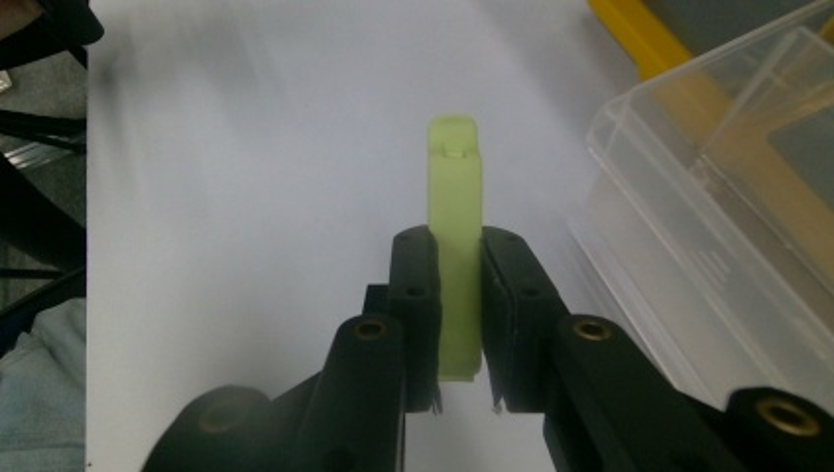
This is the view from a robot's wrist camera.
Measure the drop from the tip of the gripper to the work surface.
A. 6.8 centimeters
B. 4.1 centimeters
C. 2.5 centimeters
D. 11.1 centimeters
D. 11.1 centimeters
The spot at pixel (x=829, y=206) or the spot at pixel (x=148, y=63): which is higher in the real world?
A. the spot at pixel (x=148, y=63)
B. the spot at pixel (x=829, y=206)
B. the spot at pixel (x=829, y=206)
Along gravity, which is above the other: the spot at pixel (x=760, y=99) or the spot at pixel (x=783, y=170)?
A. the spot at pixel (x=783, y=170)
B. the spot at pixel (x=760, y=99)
B. the spot at pixel (x=760, y=99)
